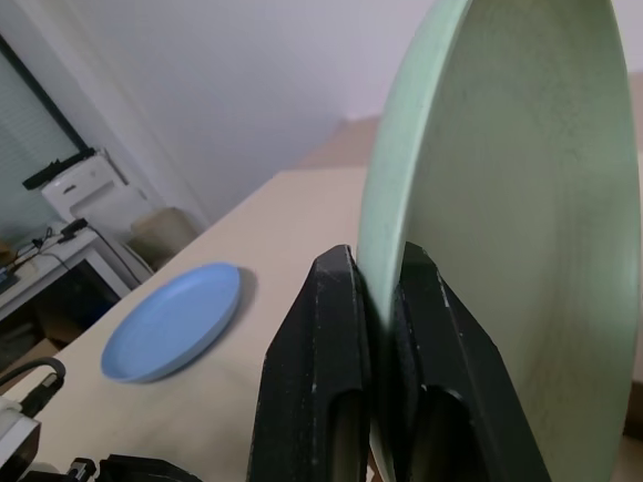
how far away is the spot at (232, 357) from the camera in this shot
In cm, please. No need to be exact. Digits only.

45

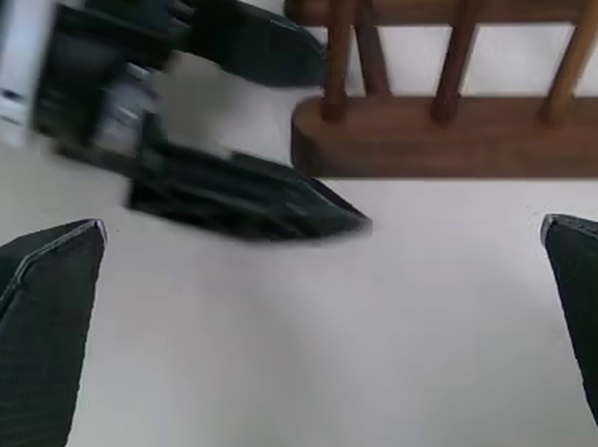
how far away is the rack seen at (526, 125) from the camera in this shot
In cm, please. No need to be exact. Digits only.

23

